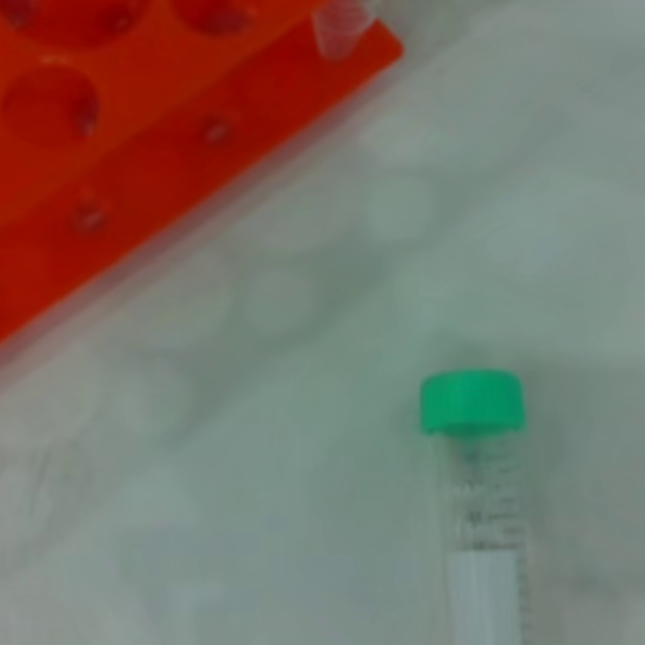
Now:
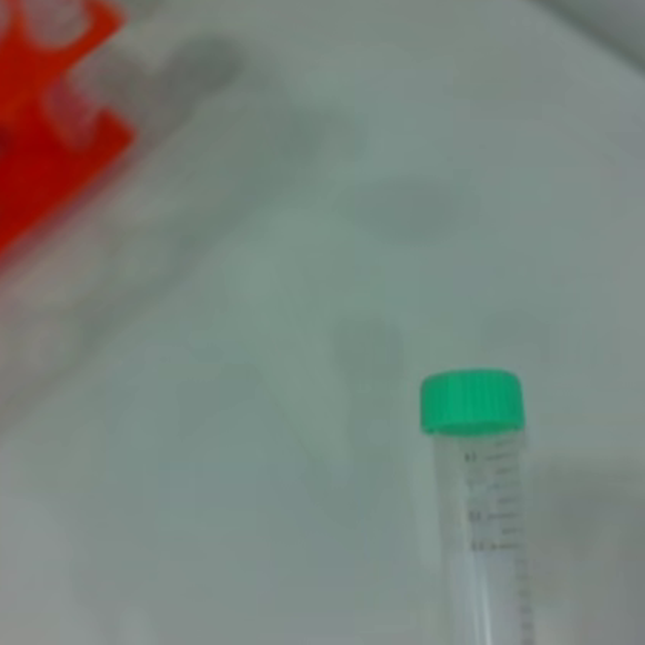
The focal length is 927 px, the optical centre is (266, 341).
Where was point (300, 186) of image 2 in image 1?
[593, 139]
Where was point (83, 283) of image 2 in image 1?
[325, 228]
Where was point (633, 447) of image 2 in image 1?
out of view
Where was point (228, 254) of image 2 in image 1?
[499, 214]
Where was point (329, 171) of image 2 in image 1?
[630, 124]
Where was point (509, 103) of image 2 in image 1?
out of view
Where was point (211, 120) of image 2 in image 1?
[491, 41]
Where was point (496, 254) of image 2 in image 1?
out of view
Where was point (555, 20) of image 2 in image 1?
out of view
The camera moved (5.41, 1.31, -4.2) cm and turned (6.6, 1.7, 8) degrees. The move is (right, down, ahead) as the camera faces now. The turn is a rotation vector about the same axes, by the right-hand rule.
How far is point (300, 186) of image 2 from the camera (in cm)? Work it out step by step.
In image 1: (593, 139)
Lens distortion: small
Without the rotation = (593, 139) rotated by (-6.6, -1.7, -8) degrees = (533, 210)
Parallax in x = 533 - 300 = 233 px
Pixels from centre = 533 - 266 = 267 px
Depth = (focal length · move right - pixels from centre · move ahead) / parallax = (927 · 5.41 - 267 · (-4.2)) / 233 = (5015.07 - (-1121.4)) / 233 = 6136.47 / 233 = 26.3 cm
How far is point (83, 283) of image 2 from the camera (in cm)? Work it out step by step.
In image 1: (325, 228)
Lens distortion: small
Without the rotation = (325, 228) rotated by (-6.6, -1.7, -8) degrees = (288, 330)
Parallax in x = 288 - 83 = 205 px
Pixels from centre = 288 - 266 = 22 px
Depth = (focal length · move right - pixels from centre · move ahead) / parallax = (927 · 5.41 - 22 · (-4.2)) / 205 = (5015.07 - (-92.4)) / 205 = 5107.47 / 205 = 24.9 cm
